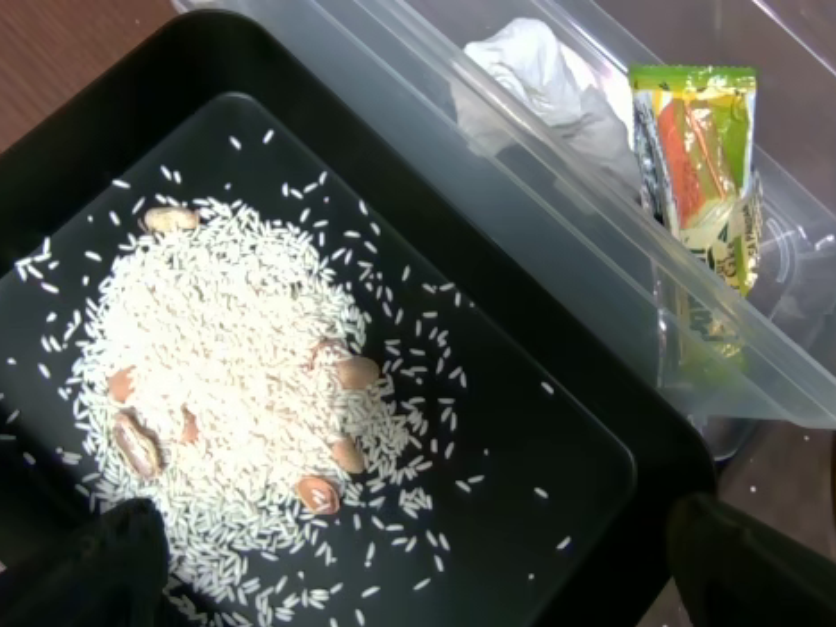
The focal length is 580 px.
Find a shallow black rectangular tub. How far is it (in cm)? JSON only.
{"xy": [552, 483], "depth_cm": 24.2}
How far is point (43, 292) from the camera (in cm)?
22.5
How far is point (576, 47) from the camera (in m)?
0.28
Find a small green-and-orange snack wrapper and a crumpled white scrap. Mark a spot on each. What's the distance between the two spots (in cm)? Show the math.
Small green-and-orange snack wrapper: at (697, 152), depth ~ 24.5 cm
Crumpled white scrap: at (545, 72), depth ~ 23.4 cm
Gap across the image ~ 7.3 cm
Depth gap = 24.5 - 23.4 = 1.1 cm
Distance = sqrt(gap across the image**2 + depth gap**2) = sqrt(7.3**2 + 1.1**2) = 7.4 cm
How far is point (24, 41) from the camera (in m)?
0.25
